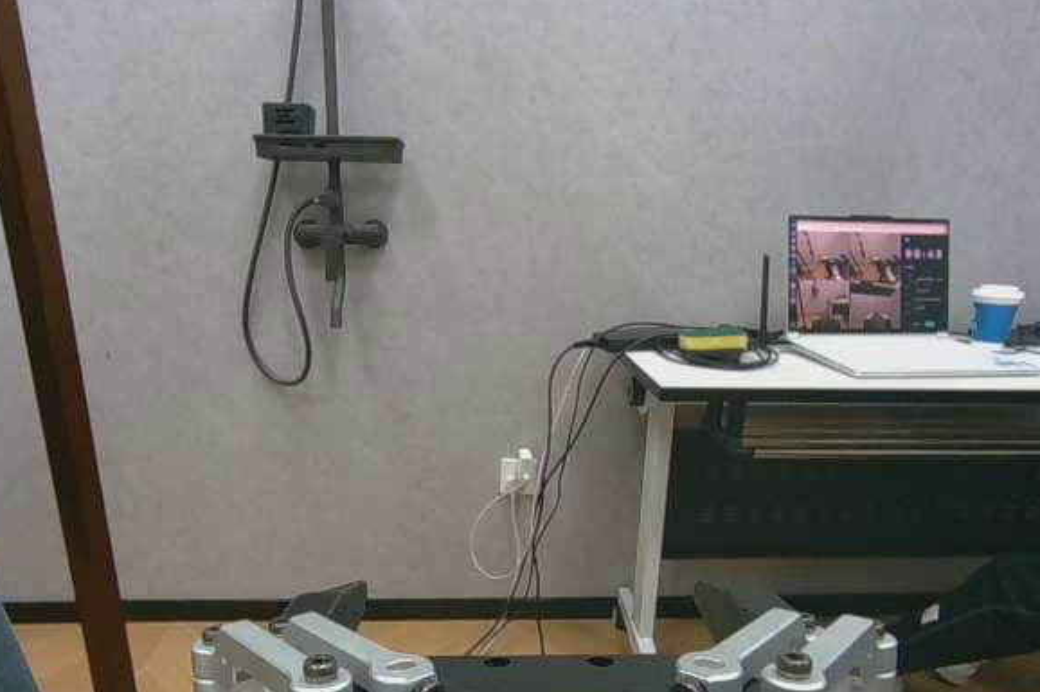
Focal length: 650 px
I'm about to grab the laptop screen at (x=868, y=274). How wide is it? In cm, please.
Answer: 21.9cm.
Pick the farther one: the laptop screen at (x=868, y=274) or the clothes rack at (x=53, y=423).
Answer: The laptop screen.
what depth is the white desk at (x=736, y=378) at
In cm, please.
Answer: 103.9cm.
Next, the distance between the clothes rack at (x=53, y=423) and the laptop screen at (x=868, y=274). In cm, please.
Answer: 136.4cm.
